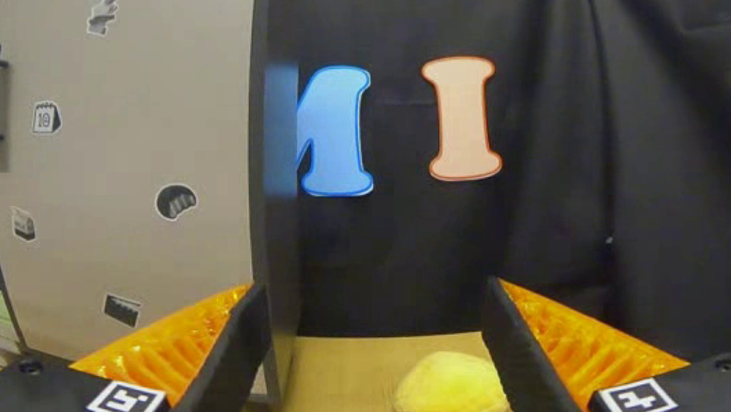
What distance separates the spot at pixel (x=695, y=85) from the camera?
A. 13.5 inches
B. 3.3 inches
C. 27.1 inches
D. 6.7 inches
C
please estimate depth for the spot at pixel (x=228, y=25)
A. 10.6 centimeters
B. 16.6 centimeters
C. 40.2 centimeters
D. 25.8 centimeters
C
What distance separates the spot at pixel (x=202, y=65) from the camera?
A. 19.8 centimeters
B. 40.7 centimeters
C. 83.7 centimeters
B
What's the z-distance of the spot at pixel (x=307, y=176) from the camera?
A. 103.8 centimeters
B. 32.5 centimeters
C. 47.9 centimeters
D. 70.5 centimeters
A
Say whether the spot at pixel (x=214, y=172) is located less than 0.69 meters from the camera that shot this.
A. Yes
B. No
A
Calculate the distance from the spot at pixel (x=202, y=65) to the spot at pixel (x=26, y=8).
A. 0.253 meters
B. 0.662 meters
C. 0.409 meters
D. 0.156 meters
A
